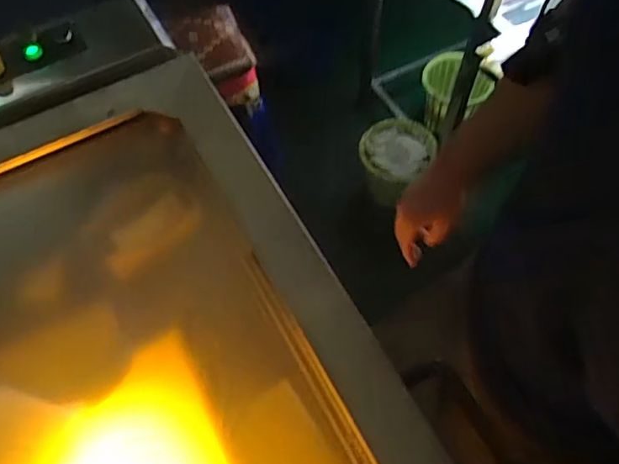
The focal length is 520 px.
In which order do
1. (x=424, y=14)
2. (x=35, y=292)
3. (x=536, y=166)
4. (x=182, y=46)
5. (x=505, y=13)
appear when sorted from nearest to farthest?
(x=536, y=166) → (x=35, y=292) → (x=505, y=13) → (x=182, y=46) → (x=424, y=14)

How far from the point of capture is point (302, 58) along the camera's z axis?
2.090 metres

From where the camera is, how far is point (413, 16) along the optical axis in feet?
6.545

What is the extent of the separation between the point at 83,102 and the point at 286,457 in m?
0.642

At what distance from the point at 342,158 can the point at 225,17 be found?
72.4cm

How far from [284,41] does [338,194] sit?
0.642 metres

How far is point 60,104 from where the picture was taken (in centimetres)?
82.9

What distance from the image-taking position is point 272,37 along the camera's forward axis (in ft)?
6.684

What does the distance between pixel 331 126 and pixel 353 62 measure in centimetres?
26.8

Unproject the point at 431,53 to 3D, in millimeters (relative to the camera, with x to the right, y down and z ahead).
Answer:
(509, -744, 2167)

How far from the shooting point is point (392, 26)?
199.9 cm

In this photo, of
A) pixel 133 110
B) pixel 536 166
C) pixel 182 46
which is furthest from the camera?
pixel 182 46

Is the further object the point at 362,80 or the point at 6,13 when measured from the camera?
the point at 362,80

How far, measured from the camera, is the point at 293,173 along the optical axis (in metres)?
2.132

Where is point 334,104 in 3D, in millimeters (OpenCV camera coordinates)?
(103, -530, 2161)

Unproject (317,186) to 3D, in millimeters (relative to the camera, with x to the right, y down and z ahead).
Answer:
(33, -187, 2120)

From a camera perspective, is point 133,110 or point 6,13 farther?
point 6,13

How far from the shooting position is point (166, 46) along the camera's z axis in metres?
0.885

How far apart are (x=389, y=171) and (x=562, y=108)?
1288 millimetres

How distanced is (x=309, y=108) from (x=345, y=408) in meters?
1.713

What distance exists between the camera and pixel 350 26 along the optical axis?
6.526 feet

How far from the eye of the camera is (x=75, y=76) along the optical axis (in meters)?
0.851
